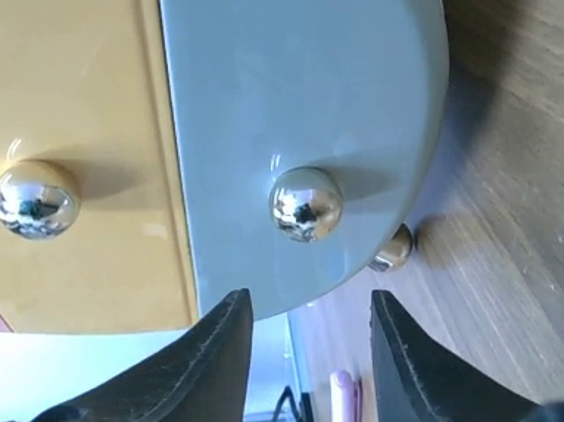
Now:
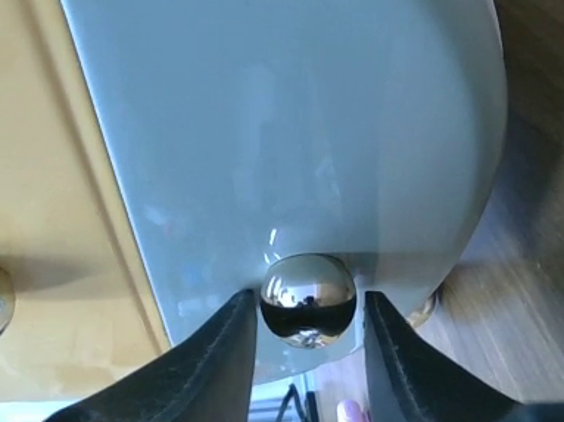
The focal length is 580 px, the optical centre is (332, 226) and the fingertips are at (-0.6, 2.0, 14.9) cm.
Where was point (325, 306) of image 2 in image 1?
[318, 211]
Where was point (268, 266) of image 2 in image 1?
[276, 183]
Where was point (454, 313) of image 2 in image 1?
[429, 258]
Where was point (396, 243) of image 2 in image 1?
[372, 161]
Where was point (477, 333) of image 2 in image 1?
[453, 276]
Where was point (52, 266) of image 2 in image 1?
[111, 173]
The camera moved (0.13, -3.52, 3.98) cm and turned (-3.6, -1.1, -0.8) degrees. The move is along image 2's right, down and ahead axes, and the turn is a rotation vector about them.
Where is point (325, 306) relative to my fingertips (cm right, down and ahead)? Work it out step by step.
Same point in image 1: (318, 211)
Lens distortion: small
Without the rotation = (318, 211) rotated by (3.6, 1.1, 0.8) degrees = (330, 174)
Parallax in y = 174 - 306 = -132 px
Pixels from centre = 174 - 226 = -52 px
Depth = (focal length * move down - pixels from centre * move ahead) / parallax = (580 * (-3.52) - (-52) * 3.98) / (-132) = (-2041.6 - (-206.96)) / (-132) = -1834.64 / (-132) = 13.9 cm
Right of the camera = (x - centre x) * depth / focal length = (325 - 332) * 13.9 / 580 = -0.2 cm
Down from the camera = (y - centre y) * depth / focal length = (306 - 226) * 13.9 / 580 = 1.9 cm
Offset = (right, down, depth) - fingertips = (-0.2, 1.9, 13.9) - (-0.6, 2.0, 14.9) = (0.4, -0.1, -1.0) cm
If I closed now, would that point be between the fingertips? yes
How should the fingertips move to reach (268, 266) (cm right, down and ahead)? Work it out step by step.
Same point in image 1: (276, 183)
Lens distortion: small
Without the rotation = (276, 183) rotated by (3.6, 1.1, 0.8) degrees = (288, 146)
Parallax in y = 146 - 266 = -120 px
Pixels from centre = 146 - 226 = -80 px
Depth = (focal length * move down - pixels from centre * move ahead) / parallax = (580 * (-3.52) - (-80) * 3.98) / (-120) = (-2041.6 - (-318.4)) / (-120) = -1723.2 / (-120) = 14.4 cm
Right of the camera = (x - centre x) * depth / focal length = (268 - 332) * 14.4 / 580 = -1.6 cm
Down from the camera = (y - centre y) * depth / focal length = (266 - 226) * 14.4 / 580 = 1.0 cm
Offset = (right, down, depth) - fingertips = (-1.6, 1.0, 14.4) - (-0.6, 2.0, 14.9) = (-1.0, -1.0, -0.5) cm
If I closed now, would that point be between the fingertips? maybe
